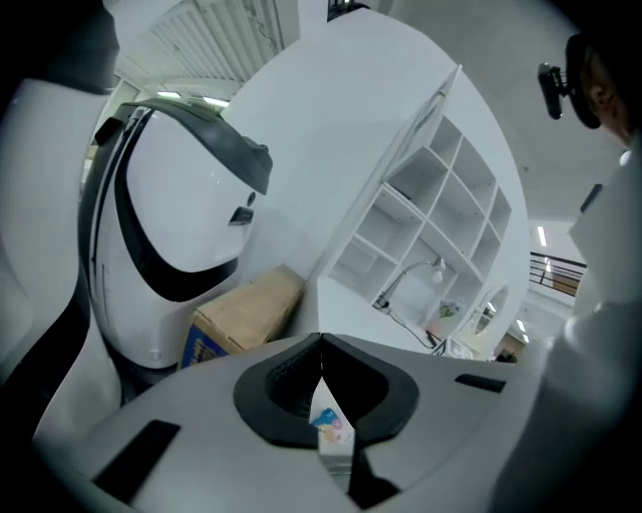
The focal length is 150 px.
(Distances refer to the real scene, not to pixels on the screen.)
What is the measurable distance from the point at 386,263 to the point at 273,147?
92.0cm

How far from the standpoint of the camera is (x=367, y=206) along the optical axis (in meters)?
0.599

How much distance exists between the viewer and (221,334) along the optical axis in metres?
0.239

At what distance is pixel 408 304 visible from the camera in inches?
37.20

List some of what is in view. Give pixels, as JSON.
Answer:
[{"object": "colour-printed packet", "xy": [330, 424]}]

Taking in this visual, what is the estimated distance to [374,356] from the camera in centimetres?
7.2

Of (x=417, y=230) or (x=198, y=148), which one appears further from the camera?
(x=417, y=230)

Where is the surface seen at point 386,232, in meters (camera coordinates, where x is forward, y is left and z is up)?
(0.829, -0.390, 0.135)

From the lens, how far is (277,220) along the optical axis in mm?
840

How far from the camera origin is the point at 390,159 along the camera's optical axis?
58.5cm

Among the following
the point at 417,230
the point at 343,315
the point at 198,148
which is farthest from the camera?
the point at 417,230

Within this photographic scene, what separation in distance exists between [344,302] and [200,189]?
567 mm

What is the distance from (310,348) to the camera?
90mm

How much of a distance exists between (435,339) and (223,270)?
3.974 ft

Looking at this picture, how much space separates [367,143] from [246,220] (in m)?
0.824

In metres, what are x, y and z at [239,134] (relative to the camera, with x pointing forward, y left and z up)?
(0.299, 0.205, 0.312)

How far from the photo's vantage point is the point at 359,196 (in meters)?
0.796

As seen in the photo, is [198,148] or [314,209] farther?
[314,209]
